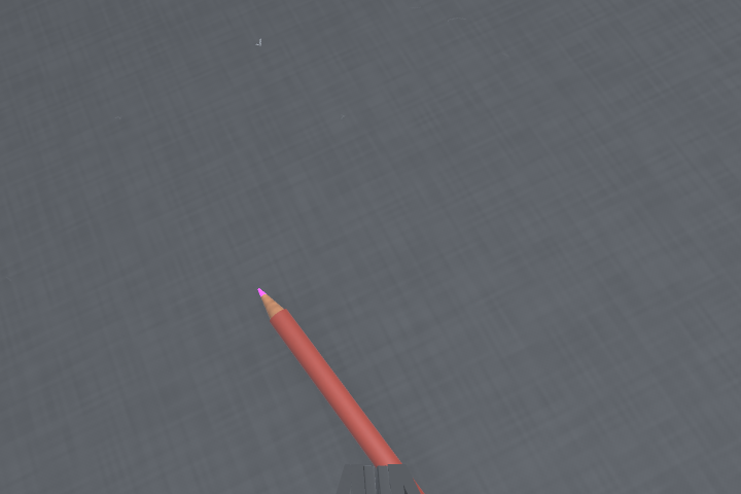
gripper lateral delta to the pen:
0.009 m to the left
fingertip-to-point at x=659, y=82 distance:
0.217 m
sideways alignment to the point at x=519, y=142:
0.070 m to the right
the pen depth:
0.222 m
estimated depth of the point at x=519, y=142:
0.259 m
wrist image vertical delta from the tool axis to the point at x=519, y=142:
0.023 m up
